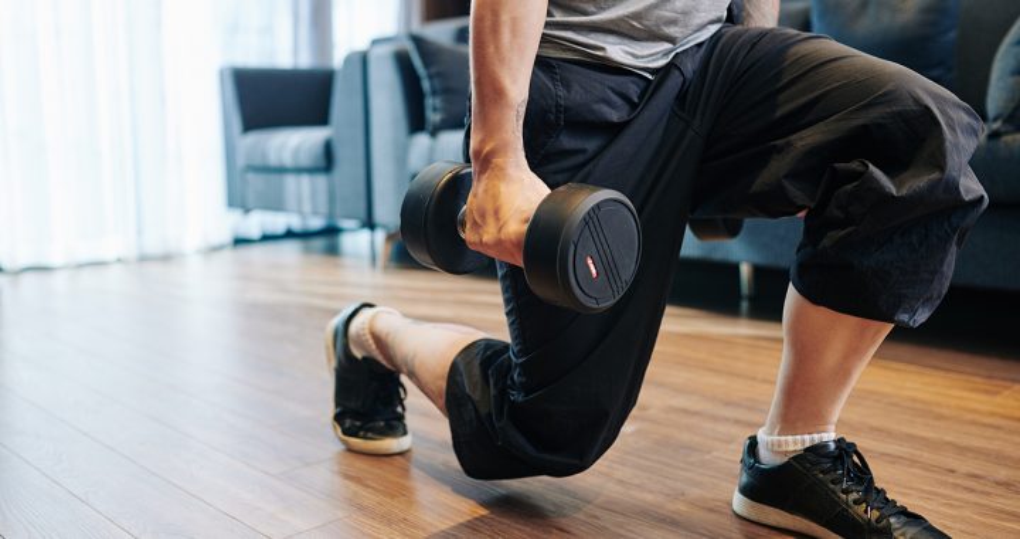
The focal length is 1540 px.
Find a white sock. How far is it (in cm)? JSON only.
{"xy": [786, 446], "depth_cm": 190.0}
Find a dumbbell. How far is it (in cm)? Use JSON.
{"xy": [554, 239], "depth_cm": 160.7}
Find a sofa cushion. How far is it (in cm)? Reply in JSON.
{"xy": [442, 81], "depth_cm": 403.3}
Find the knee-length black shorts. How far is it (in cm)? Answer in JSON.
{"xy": [718, 166], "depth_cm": 188.2}
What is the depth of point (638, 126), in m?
1.863
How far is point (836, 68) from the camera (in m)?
1.805
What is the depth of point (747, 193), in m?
1.856
